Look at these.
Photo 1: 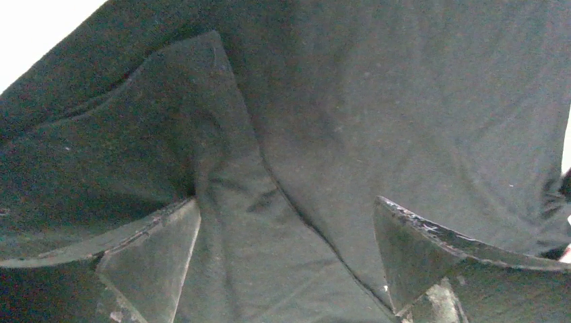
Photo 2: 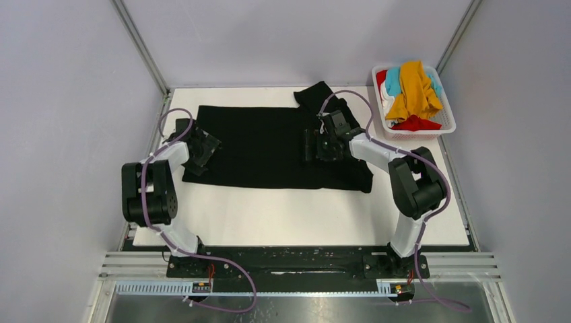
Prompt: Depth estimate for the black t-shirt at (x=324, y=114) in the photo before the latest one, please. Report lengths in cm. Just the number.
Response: 15.7

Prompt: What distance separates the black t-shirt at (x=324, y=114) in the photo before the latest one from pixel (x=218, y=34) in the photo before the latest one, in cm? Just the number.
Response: 6.7

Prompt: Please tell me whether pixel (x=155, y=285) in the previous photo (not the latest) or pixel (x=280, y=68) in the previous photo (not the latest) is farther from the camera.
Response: pixel (x=280, y=68) in the previous photo (not the latest)

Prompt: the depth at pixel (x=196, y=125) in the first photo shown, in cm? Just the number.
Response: 13.0

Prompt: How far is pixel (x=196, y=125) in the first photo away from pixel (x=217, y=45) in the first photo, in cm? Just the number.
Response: 3.6

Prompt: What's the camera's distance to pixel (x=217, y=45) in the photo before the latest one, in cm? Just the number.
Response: 11.8

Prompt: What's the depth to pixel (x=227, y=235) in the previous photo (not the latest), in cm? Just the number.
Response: 16.8

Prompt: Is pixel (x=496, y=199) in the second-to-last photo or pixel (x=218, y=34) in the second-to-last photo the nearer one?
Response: pixel (x=218, y=34) in the second-to-last photo

